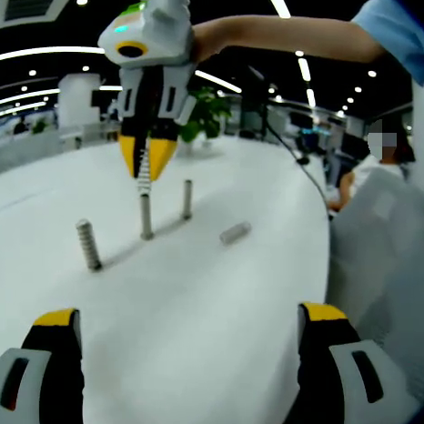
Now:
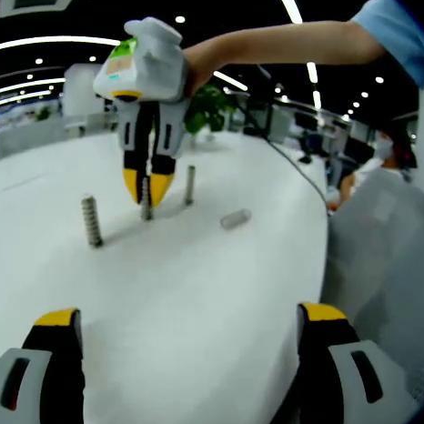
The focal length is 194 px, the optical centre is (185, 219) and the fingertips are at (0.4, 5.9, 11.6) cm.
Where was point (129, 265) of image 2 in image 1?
[129, 288]
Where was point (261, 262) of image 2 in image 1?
[262, 276]
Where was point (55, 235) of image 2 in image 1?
[54, 258]
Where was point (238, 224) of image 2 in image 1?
[238, 238]
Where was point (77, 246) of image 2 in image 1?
[76, 269]
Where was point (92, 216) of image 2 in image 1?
[89, 240]
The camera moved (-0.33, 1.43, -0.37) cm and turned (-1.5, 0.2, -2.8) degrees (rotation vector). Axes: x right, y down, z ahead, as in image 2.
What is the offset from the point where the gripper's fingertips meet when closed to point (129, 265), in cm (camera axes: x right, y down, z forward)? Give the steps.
In image 1: (129, 288)
Lens distortion: too large to triangulate
Depth by eye ≈ 17.6 cm
Right of the camera ≈ -5.4 cm
Down from the camera ≈ 4.3 cm
From the fingertips = (right, down, depth) − fingertips = (-5.4, 4.3, 17.6) − (0.4, 5.9, 11.6) = (-5.8, -1.6, 6.0) cm
Would the fingertips close on that exact spot? no
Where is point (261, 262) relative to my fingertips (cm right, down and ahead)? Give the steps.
In image 1: (262, 276)
Lens distortion: too large to triangulate
Depth by eye ≈ 19.4 cm
Right of the camera ≈ 8.2 cm
Down from the camera ≈ 4.6 cm
From the fingertips = (right, down, depth) − fingertips = (8.2, 4.6, 19.4) − (0.4, 5.9, 11.6) = (7.8, -1.3, 7.8) cm
Would the fingertips close on that exact spot? no
